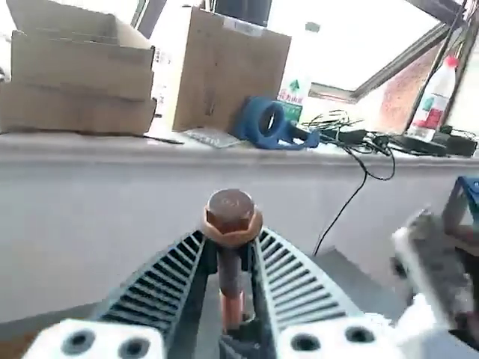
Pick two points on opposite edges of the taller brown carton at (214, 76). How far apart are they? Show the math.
Real span ≈ 16.8 cm
Opposite edges: (200, 126), (231, 18)
Span in the image = √((231 - 200)² + (126 - 18)²) = 112 px
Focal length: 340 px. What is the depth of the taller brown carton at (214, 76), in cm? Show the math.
Depth = focal length · real span / span in the image = 340 · 16.8 / 112 = 51.0 cm
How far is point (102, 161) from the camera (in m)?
0.421
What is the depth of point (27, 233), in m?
0.400
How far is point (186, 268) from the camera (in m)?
0.103
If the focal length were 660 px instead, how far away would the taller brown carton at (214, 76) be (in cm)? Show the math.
Depth = focal length · real span / span in the image = 660 · 16.8 / 112 = 99.0 cm
